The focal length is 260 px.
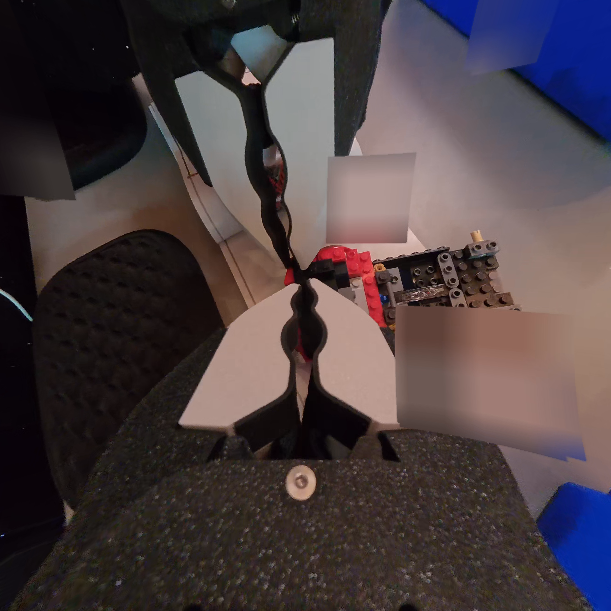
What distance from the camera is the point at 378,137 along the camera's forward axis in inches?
8.22

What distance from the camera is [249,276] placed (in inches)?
7.43

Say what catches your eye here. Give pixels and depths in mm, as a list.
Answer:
- red bricks (350, 261): 158 mm

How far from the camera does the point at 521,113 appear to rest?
0.642 ft

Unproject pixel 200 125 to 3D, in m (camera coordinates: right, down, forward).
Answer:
(-0.044, -0.076, 0.108)

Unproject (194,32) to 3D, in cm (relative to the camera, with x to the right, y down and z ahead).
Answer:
(-4.0, -9.7, 9.1)

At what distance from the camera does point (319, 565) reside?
1.58 inches

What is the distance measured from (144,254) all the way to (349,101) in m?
0.169

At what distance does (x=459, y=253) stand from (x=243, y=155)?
13.4 centimetres

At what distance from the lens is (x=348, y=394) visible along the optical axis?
71 mm

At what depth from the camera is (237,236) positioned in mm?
199

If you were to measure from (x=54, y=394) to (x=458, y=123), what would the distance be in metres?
0.348

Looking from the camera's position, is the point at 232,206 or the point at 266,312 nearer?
the point at 266,312

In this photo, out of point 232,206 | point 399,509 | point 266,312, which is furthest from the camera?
point 232,206

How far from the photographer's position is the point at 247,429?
0.215 ft

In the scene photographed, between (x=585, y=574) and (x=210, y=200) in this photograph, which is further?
(x=210, y=200)

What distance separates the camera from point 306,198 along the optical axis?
11.6cm

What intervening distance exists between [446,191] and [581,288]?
0.337 ft
